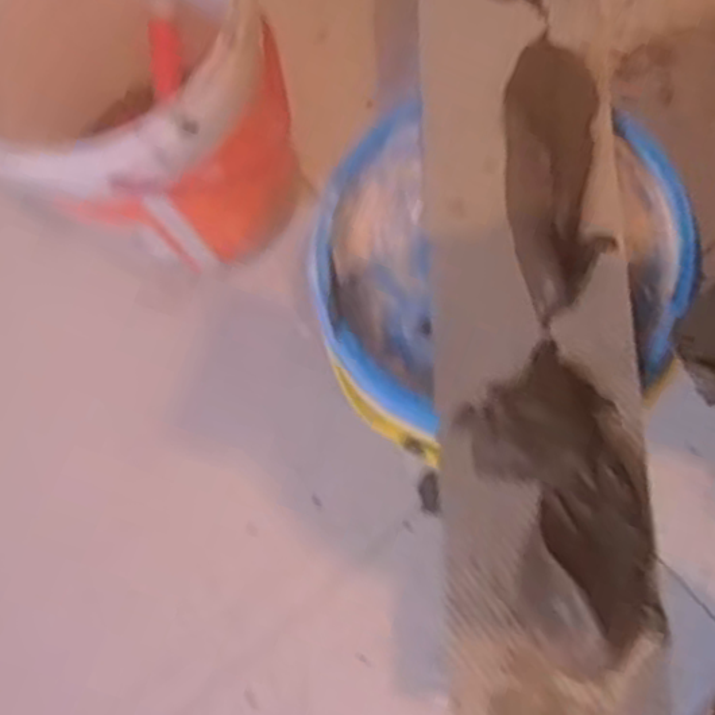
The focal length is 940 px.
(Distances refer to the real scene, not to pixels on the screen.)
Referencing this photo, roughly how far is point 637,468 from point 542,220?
194mm

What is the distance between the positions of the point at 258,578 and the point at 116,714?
0.700 ft

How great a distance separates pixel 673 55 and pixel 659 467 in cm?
49.7

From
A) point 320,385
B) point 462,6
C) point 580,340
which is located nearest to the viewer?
point 580,340

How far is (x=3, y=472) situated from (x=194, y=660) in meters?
0.32

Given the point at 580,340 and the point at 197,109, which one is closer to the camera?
the point at 580,340

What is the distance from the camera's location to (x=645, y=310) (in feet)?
2.32

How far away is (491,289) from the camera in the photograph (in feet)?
2.29

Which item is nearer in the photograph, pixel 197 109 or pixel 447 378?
pixel 447 378

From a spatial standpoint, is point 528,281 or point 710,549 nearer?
point 528,281

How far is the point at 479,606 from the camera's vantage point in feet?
2.12

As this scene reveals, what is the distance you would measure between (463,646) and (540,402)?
6.93 inches

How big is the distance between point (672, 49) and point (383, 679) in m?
0.80

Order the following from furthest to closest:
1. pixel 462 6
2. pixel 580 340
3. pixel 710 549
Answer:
pixel 710 549 → pixel 462 6 → pixel 580 340

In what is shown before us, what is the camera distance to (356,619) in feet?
3.26

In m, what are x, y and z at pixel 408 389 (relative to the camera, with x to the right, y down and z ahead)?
(0.039, 0.024, 0.711)

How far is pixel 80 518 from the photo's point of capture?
1.09 m

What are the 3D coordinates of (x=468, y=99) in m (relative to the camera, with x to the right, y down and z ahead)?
(0.089, -0.207, 0.748)

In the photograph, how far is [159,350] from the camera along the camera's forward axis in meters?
1.07

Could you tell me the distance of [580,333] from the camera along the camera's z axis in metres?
0.69

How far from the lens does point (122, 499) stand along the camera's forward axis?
3.526ft

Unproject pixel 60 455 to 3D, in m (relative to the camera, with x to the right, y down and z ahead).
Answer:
(-0.336, 0.111, 1.107)

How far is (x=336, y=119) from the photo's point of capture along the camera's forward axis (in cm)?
116.6
